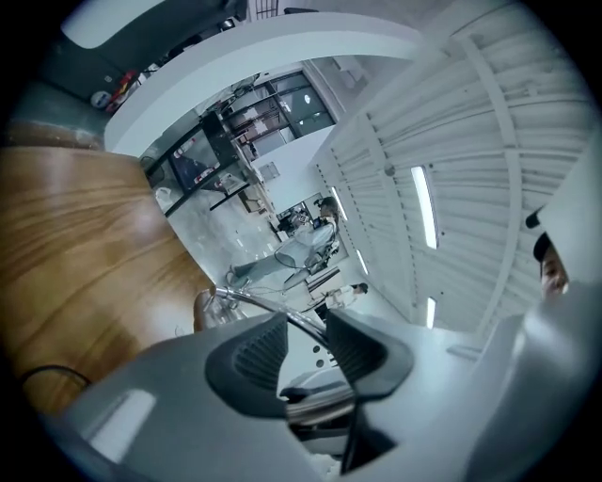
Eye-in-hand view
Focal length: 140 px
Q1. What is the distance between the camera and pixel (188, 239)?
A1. 113.8 centimetres.

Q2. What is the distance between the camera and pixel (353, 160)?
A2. 280.6 centimetres.

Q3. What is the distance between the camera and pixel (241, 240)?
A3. 228.1 centimetres.

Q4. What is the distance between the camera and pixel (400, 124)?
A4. 132.6 centimetres.

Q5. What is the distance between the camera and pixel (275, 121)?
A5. 437.8 centimetres.

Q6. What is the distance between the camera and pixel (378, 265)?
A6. 396.9 centimetres.

